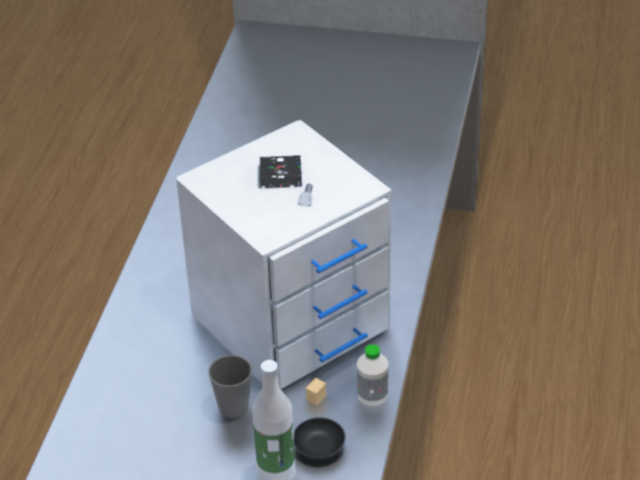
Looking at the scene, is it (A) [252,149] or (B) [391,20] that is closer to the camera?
(A) [252,149]

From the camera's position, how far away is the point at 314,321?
304.3cm

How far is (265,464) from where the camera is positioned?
9.428 ft

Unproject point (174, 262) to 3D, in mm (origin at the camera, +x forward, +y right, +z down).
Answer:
(3423, -338, 52)

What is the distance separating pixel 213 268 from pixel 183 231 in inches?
4.46

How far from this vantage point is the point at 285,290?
293.0 centimetres

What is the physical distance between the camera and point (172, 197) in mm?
3605

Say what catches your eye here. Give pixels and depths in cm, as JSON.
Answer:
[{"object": "bottle", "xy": [372, 377], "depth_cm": 301.0}, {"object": "box", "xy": [280, 171], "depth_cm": 300.1}]

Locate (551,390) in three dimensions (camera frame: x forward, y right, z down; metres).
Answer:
(3.917, 0.615, 0.400)

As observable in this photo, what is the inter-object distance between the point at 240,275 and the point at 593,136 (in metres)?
2.102

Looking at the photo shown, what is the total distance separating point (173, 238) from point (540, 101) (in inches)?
72.58

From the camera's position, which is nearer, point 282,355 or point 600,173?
point 282,355

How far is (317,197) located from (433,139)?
0.847 metres

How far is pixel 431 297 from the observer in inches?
165.43

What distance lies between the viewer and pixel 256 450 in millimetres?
2874

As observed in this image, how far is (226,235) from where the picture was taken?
295.0cm

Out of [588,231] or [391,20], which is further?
[588,231]

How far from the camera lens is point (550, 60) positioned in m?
5.091
